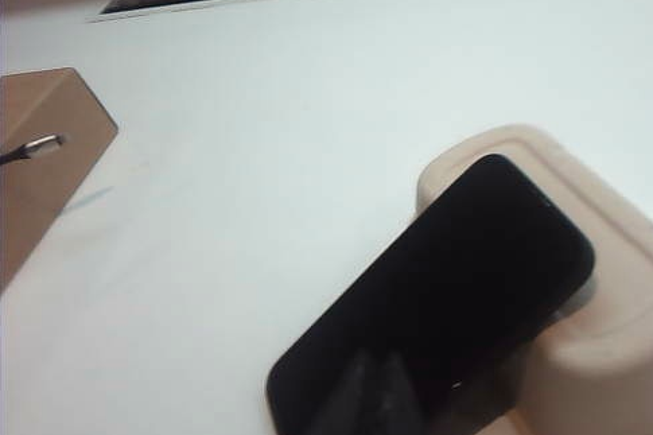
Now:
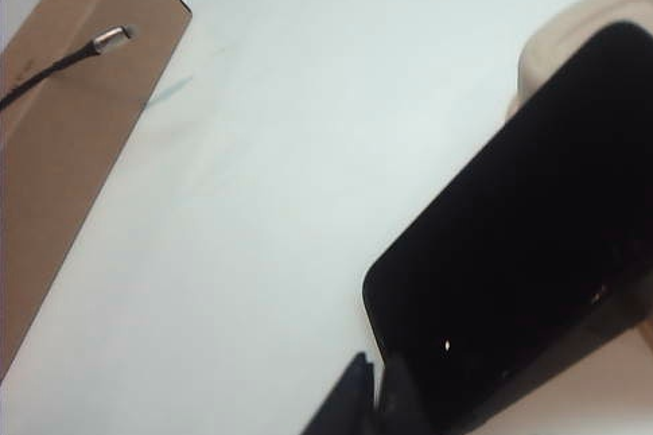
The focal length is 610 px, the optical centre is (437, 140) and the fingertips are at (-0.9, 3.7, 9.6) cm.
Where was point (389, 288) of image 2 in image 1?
[293, 381]
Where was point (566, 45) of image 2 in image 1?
[454, 170]
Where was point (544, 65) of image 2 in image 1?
[437, 185]
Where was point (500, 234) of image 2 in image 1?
[395, 323]
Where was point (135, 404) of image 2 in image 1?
out of view
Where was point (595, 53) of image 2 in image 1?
[474, 175]
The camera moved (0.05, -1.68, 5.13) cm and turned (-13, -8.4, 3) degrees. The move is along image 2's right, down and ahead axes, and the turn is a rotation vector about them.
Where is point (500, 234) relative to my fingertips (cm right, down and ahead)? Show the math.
In image 1: (395, 323)
Lens distortion: small
Corrected for the turn = (395, 323) rotated by (13, 8.4, -3) degrees = (491, 179)
Disparity in y = 179 - 234 = -55 px
Pixels from centre = 179 - 140 = 39 px
Depth = (focal length × move down - pixels from centre × move ahead) / disparity = (610 × (-1.68) - 39 × 5.13) / (-55) = (-1024.8 - 200.07) / (-55) = -1224.87 / (-55) = 22.3 cm
Right of the camera = (x - centre x) × depth / focal length = (500 - 437) × 22.3 / 610 = 2.3 cm
Down from the camera = (y - centre y) × depth / focal length = (234 - 140) × 22.3 / 610 = 3.4 cm
Offset = (right, down, depth) - fingertips = (2.3, 3.4, 22.3) - (-0.9, 3.7, 9.6) = (3.2, -0.3, 12.7) cm
Between the fingers? no
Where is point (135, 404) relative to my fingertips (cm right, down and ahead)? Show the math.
In image 1: out of view, so can't triangulate
Estimated depth ≈ 29.1 cm
Right of the camera = (x - centre x) × depth / focal length = (135 - 437) × 29.1 / 610 = -14.4 cm
Down from the camera = (y - centre y) × depth / focal length = (404 - 140) × 29.1 / 610 = 12.6 cm
Offset = (right, down, depth) - fingertips = (-14.4, 12.6, 29.1) - (-0.9, 3.7, 9.6) = (-13.5, 8.9, 19.5) cm
Between the fingers? no
